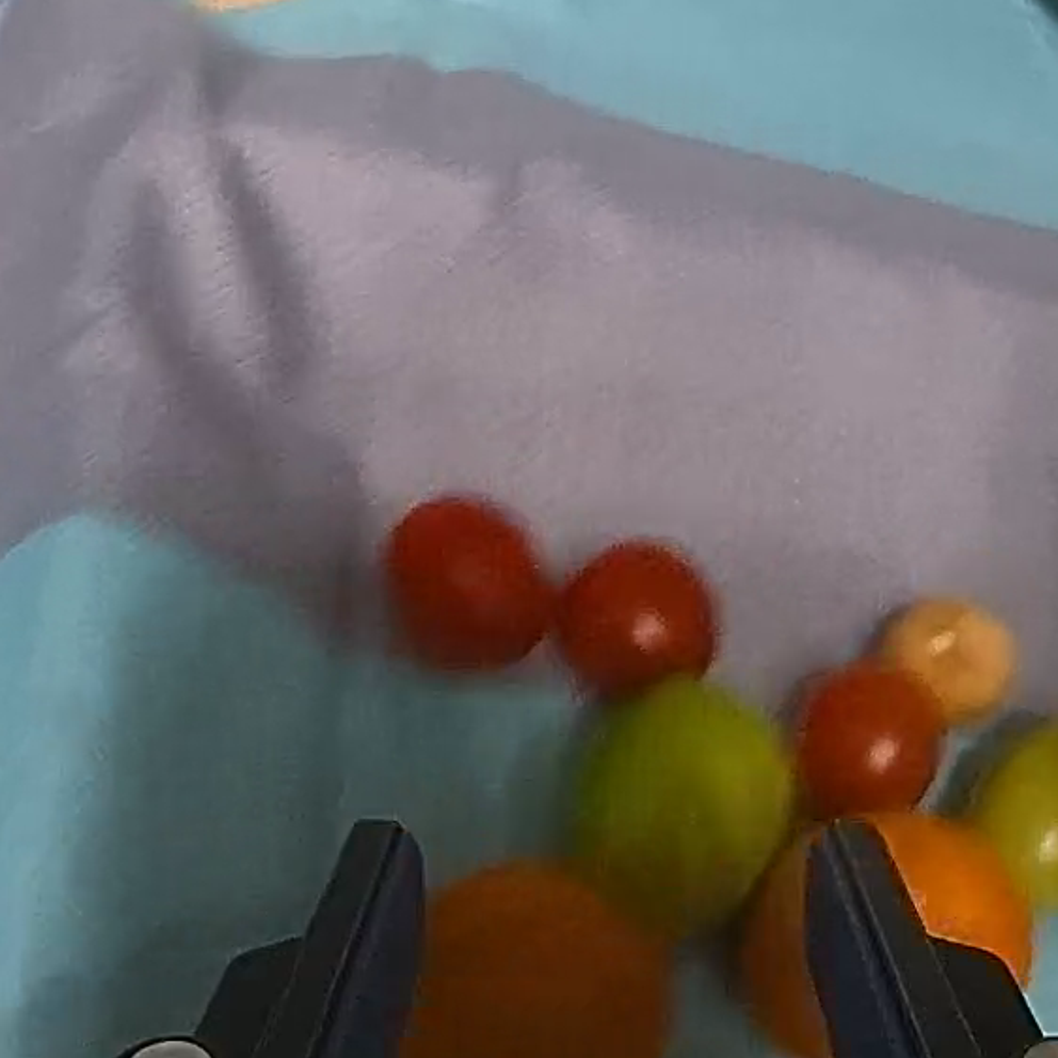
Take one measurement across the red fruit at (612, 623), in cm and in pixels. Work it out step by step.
Physical size ≈ 2.7 cm
Edges: (557, 640), (710, 593)
Size in pixels = √((710 - 557)² + (640 - 593)²) = 160 px
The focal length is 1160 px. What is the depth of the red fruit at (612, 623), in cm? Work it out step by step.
Distance = focal length · physical size / size in pixels = 1160 · 2.7 / 160 = 19.6 cm
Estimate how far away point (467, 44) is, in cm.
29.0
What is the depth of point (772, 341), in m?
0.24
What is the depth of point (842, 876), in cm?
10.7
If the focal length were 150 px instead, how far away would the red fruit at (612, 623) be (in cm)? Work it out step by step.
Distance = focal length · physical size / size in pixels = 150 · 2.7 / 160 = 2.5 cm
